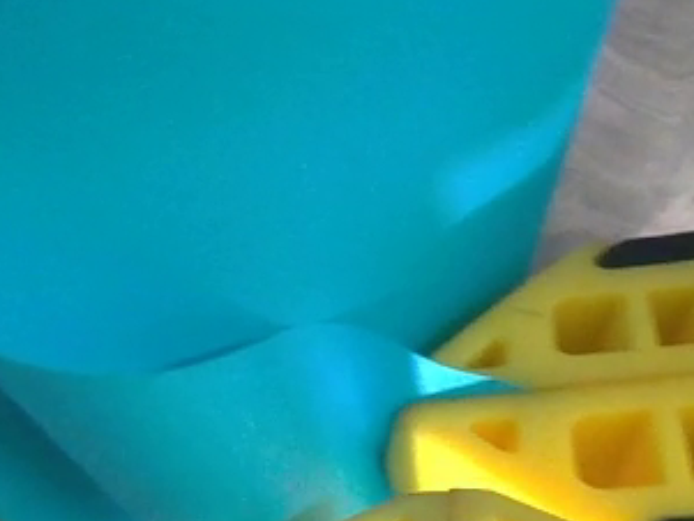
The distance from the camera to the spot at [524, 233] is 13.9 centimeters.
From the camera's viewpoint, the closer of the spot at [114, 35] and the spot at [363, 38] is the spot at [114, 35].
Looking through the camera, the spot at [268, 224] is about 9.9 centimeters away.
